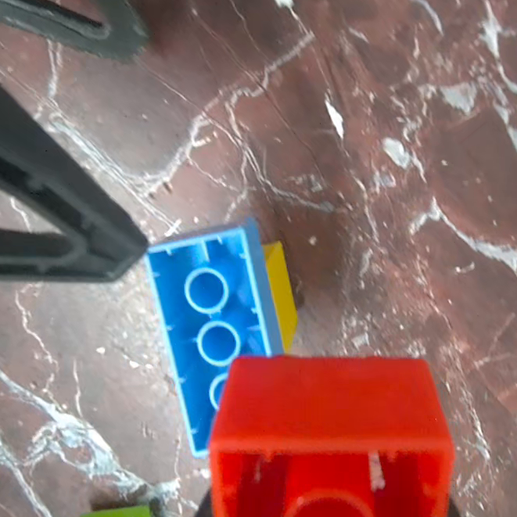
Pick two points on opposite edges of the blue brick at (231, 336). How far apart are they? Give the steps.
Physical span: about 3.5 cm
Edges: (169, 351), (280, 325)
Span in the image = sqrt((280 - 169)^2 + (351 - 325)^2) = 114 px
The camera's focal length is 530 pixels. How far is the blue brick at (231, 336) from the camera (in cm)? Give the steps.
Depth = focal length * physical span / span in the image = 530 * 3.5 / 114 = 16.3 cm
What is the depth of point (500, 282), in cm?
21.7
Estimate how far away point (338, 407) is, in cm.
7.4
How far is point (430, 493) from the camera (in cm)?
7.2
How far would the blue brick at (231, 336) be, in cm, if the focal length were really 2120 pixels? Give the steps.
Depth = focal length * physical span / span in the image = 2120 * 3.5 / 114 = 65.1 cm
